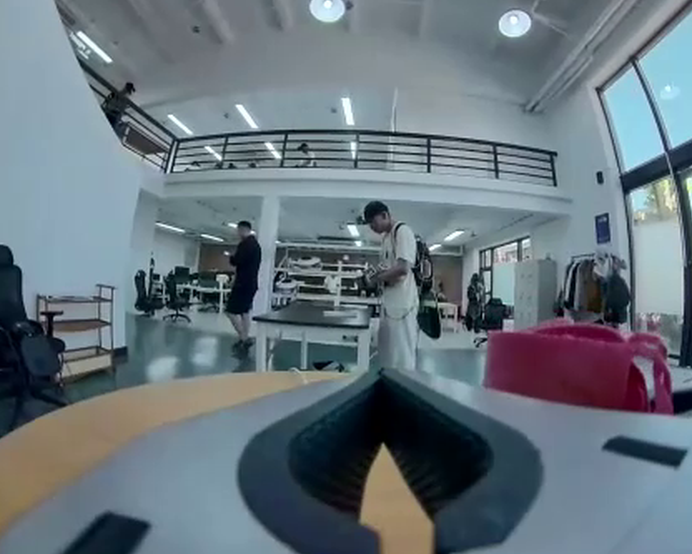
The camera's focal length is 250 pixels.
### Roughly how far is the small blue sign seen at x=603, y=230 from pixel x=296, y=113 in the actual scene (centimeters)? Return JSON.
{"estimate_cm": 660.9}

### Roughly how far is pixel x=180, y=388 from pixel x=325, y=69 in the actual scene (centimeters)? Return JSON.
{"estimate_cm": 495.4}

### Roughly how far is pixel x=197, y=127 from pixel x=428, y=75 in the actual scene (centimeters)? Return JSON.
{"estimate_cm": 599.8}

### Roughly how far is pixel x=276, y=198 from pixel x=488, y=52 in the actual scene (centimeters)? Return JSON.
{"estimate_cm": 482.4}

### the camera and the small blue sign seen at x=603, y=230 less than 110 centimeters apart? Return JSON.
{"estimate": false}

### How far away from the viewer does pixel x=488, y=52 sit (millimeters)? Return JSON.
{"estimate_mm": 3193}

